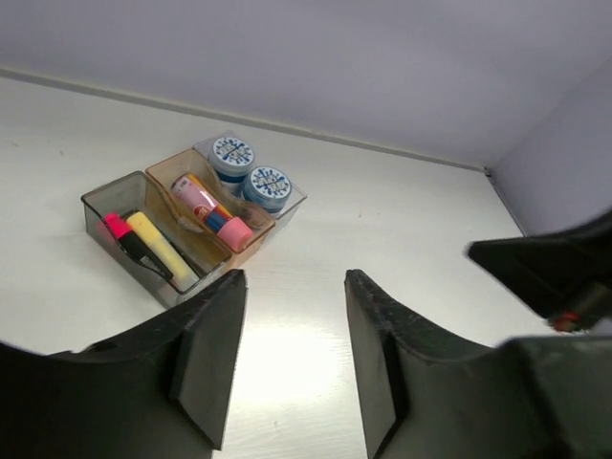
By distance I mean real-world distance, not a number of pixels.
The Euclidean distance from the spot at pixel (371, 332) to the spot at pixel (385, 248) measures 57.0 centimeters.
Relative to the camera, the spot at pixel (371, 332) sits at a depth of 9.1 centimeters.
The depth of the spot at pixel (396, 37) is 66.8 centimeters.
In camera coordinates, the spot at pixel (306, 351) has a depth of 47.6 centimeters.
